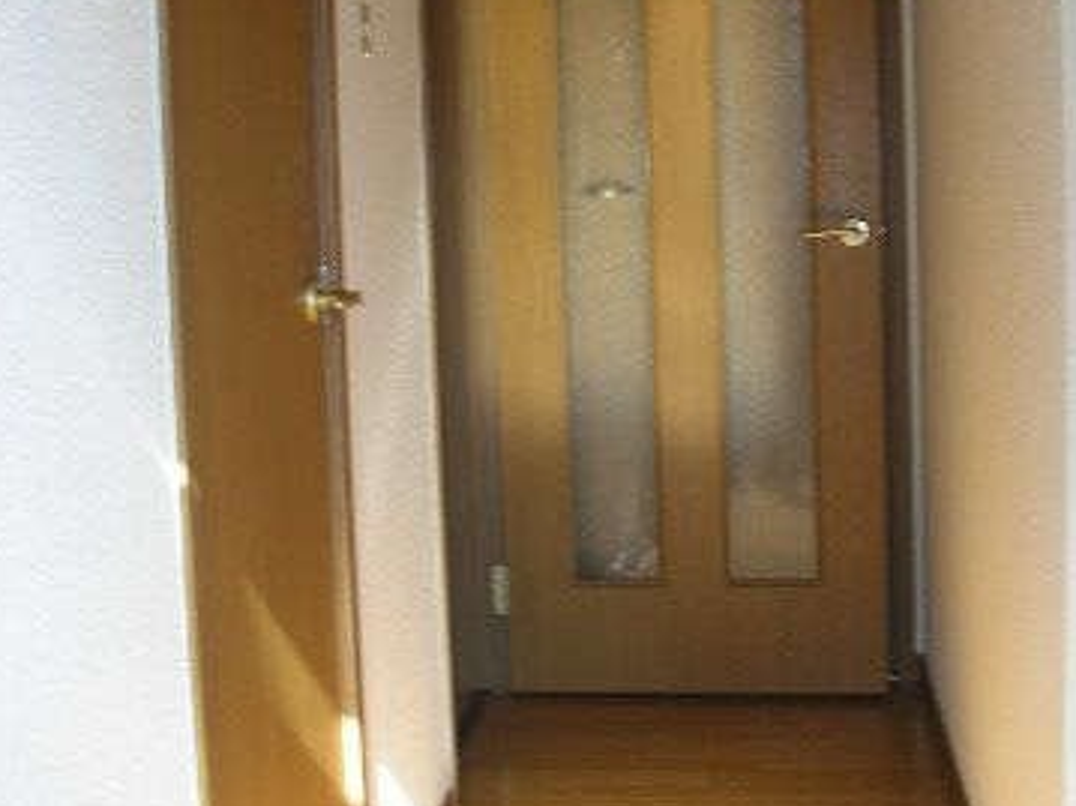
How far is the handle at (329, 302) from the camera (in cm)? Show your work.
Edges: (297, 302), (362, 302)
Real size ~ 7.5 cm
Apparent size = 362 - 297 = 65 px
Focal length ~ 1940 px
Depth = focal length * real size / apparent size = 1940 * 7.5 / 65 = 223.8 cm
